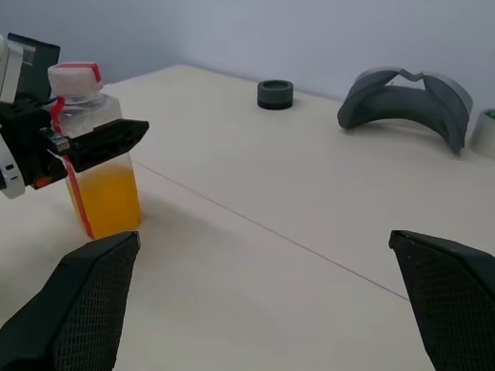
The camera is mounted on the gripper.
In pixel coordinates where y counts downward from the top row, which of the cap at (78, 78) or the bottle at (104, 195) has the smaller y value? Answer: the cap
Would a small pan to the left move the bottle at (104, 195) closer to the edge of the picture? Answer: no
